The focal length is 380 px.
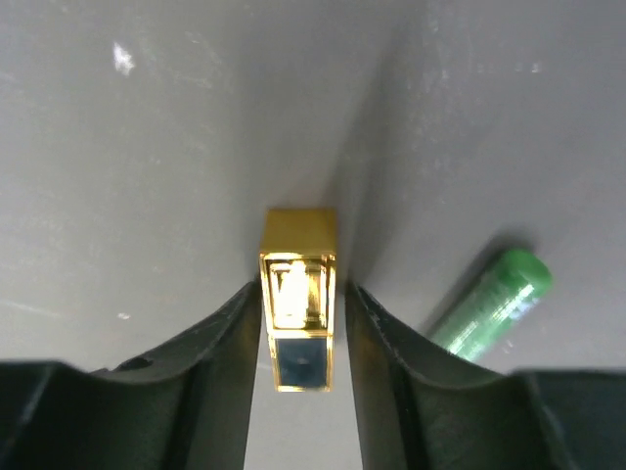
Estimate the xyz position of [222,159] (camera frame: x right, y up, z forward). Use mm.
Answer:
(-28, 24, 117)

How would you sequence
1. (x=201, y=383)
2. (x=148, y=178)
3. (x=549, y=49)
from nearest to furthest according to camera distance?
(x=201, y=383) < (x=549, y=49) < (x=148, y=178)

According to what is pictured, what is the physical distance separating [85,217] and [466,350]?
5.77 inches

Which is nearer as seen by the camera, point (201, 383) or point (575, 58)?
point (201, 383)

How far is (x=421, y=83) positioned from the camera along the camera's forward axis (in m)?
0.103

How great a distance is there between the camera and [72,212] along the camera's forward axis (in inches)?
5.13

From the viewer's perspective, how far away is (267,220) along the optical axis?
0.125 meters

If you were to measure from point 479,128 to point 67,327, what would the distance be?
18.3 centimetres

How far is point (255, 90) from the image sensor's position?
105mm

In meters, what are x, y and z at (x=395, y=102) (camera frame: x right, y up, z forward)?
(0.023, 0.038, 0.106)

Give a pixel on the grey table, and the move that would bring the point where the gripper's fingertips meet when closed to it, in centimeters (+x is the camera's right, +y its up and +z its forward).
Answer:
[147, 147], offset (-4.6, 4.8, -3.4)

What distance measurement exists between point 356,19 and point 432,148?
4.2cm

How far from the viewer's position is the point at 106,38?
0.097m

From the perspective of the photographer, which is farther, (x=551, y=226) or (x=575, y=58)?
(x=551, y=226)

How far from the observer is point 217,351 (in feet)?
0.273

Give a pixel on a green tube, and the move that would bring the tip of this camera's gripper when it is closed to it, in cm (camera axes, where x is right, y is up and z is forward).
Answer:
[492, 302], offset (6.7, -0.2, -1.5)

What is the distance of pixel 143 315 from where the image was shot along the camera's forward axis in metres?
0.163

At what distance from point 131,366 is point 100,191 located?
75 millimetres

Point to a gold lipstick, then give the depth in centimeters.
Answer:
(297, 304), 12.6 centimeters

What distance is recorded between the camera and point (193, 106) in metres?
0.107
